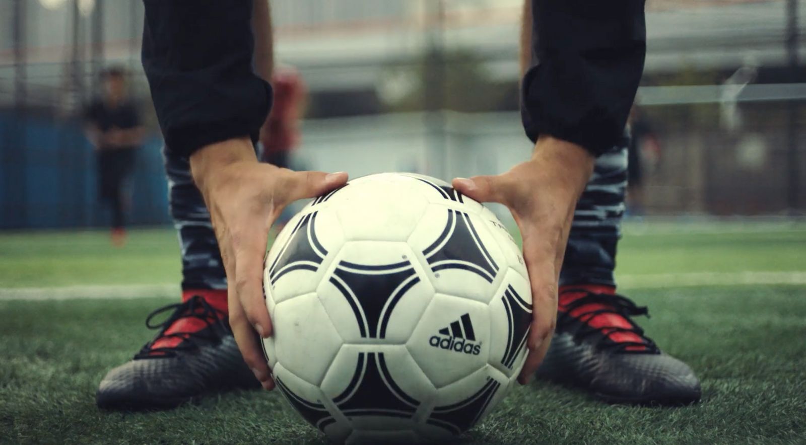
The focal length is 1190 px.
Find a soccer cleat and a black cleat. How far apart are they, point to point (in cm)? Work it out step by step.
Soccer cleat: at (613, 352), depth: about 111.5 cm
Black cleat: at (179, 362), depth: about 111.1 cm
Offset across the image: about 40.6 cm
Depth offset = 111.5 - 111.1 = 0.4 cm
Distance = sqrt(offset across the image^2 + depth offset^2) = sqrt(40.6^2 + 0.4^2) = 40.6 cm
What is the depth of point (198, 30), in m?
0.985
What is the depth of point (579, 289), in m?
1.182
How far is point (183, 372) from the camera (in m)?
1.102
